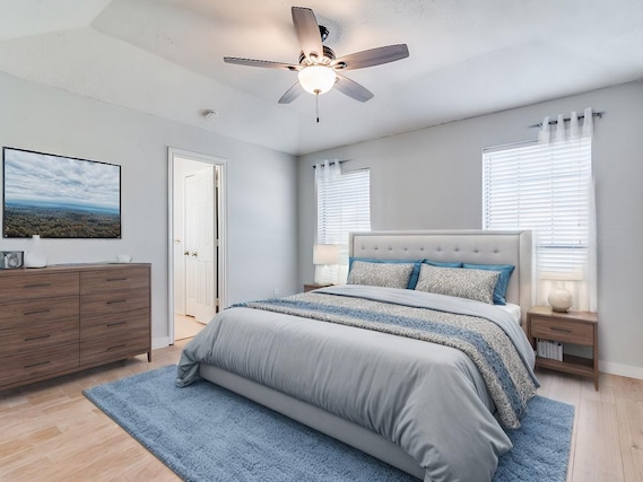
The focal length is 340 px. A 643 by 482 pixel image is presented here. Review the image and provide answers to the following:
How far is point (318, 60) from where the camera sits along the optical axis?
240cm

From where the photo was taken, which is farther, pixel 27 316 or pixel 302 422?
pixel 27 316

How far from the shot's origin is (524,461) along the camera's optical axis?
183 cm

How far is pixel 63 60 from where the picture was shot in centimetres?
293

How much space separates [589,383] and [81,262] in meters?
4.72

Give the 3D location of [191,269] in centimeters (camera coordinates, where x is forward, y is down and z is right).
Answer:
(526, 43, -199)

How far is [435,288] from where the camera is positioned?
3.32 meters

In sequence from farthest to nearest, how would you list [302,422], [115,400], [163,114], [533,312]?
[163,114], [533,312], [115,400], [302,422]

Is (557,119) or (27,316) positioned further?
(557,119)

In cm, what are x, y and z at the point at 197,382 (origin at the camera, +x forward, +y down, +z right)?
(287, 118, -104)

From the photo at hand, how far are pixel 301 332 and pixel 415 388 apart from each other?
83 centimetres

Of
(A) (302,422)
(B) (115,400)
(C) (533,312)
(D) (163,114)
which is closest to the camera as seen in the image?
(A) (302,422)

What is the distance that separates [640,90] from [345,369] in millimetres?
3464

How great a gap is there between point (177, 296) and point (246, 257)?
1.66 m

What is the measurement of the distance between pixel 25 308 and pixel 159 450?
5.47 feet

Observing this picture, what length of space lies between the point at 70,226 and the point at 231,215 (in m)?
1.80

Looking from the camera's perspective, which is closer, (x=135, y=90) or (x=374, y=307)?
(x=374, y=307)

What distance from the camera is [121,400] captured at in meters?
2.59

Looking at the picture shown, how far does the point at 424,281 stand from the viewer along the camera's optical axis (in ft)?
11.3

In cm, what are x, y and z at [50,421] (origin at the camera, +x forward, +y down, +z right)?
(234, 122, -183)

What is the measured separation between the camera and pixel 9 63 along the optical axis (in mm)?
2825

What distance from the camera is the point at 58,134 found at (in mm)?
3160

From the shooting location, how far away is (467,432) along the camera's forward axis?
59.1 inches
